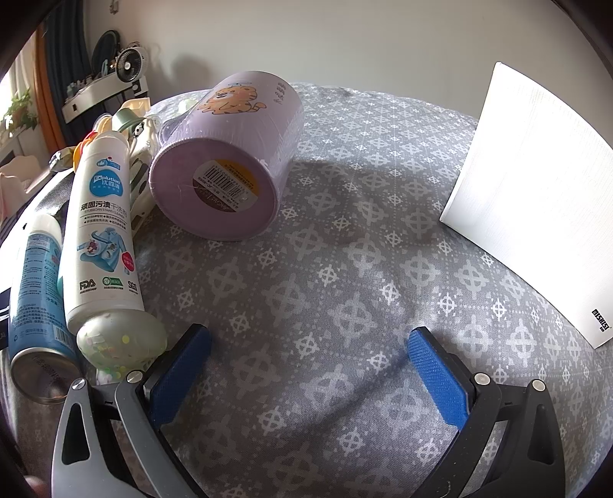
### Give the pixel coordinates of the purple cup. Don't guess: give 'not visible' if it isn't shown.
(230, 153)

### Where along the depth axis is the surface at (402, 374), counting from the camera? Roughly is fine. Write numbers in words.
eighty-eight millimetres

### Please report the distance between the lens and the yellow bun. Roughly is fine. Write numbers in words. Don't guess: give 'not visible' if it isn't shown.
not visible

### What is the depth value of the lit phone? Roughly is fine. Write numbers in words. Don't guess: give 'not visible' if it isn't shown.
not visible

